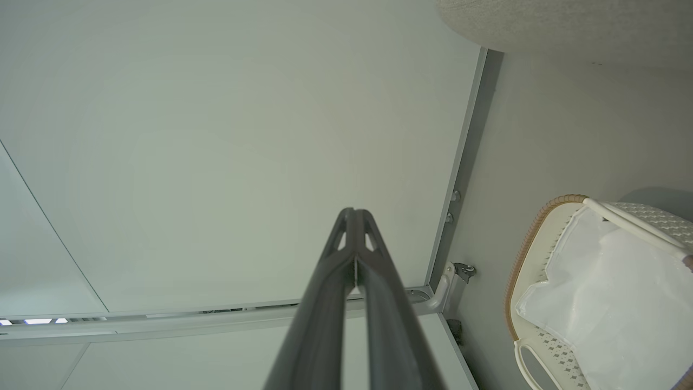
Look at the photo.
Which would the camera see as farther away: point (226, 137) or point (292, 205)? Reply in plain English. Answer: That would be point (292, 205).
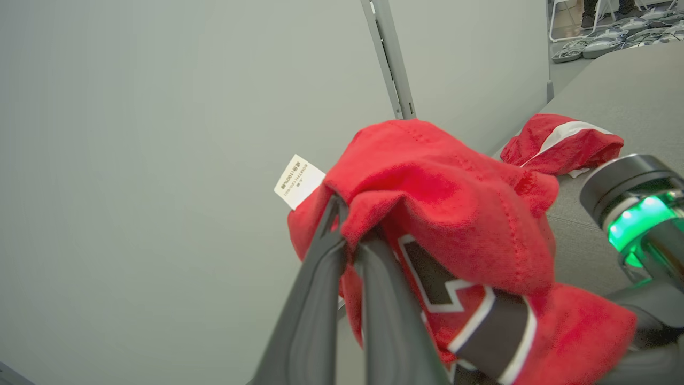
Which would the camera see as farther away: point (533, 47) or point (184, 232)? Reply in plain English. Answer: That would be point (533, 47).
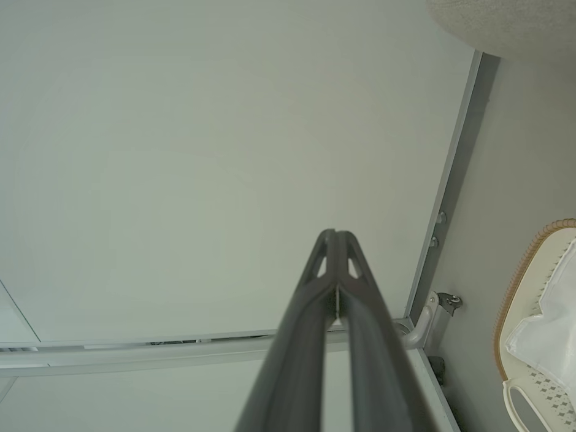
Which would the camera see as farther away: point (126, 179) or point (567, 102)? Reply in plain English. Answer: That would be point (126, 179).
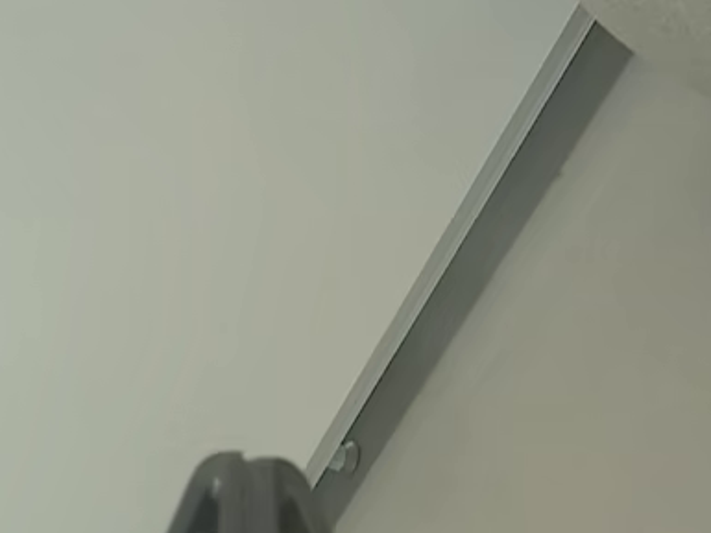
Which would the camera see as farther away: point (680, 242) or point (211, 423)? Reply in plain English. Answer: That would be point (211, 423).
